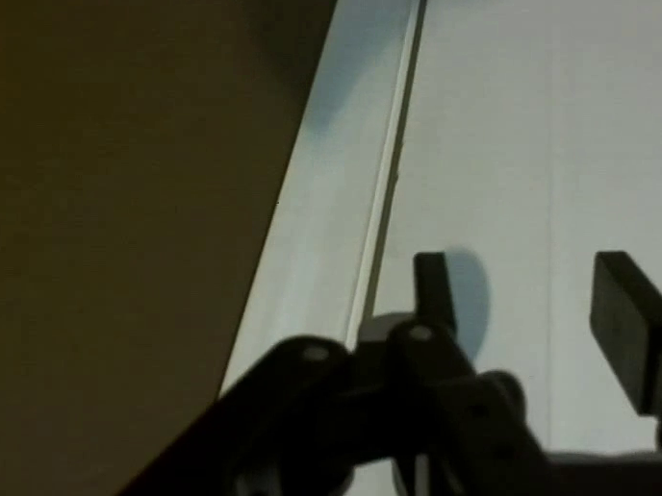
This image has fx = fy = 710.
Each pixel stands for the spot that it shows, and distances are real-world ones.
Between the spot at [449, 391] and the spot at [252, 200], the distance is 0.39 metres.
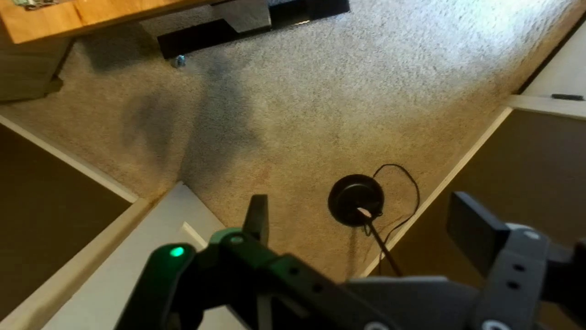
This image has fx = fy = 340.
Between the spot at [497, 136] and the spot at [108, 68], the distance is 1.44 metres.
